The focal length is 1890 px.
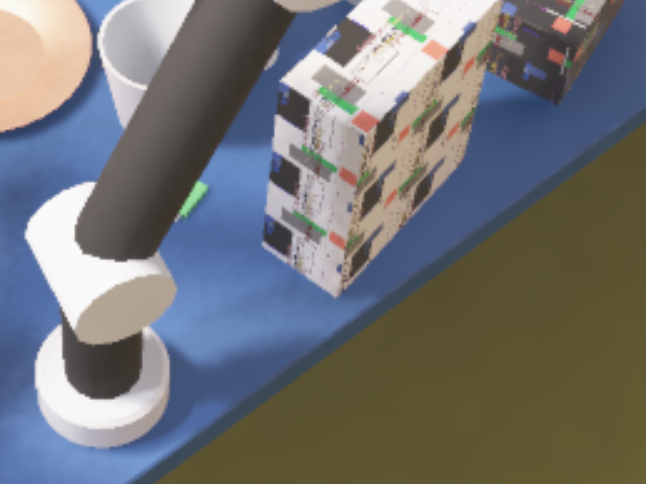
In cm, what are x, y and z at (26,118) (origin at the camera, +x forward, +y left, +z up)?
(136.7, 21.5, 9.0)

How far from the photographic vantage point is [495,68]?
1438 mm

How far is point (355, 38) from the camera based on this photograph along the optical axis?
1.204 metres

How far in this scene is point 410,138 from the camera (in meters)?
1.247

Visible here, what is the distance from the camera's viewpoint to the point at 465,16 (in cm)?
122.2

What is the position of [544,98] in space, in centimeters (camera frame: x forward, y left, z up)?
(143.4, -16.9, 10.9)

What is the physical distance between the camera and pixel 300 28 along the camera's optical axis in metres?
1.453

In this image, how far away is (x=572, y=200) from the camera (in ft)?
7.237

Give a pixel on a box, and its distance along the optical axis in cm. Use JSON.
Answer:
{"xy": [562, 6], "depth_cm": 139.2}

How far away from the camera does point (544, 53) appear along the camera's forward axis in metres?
1.396

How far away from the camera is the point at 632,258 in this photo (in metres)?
2.169
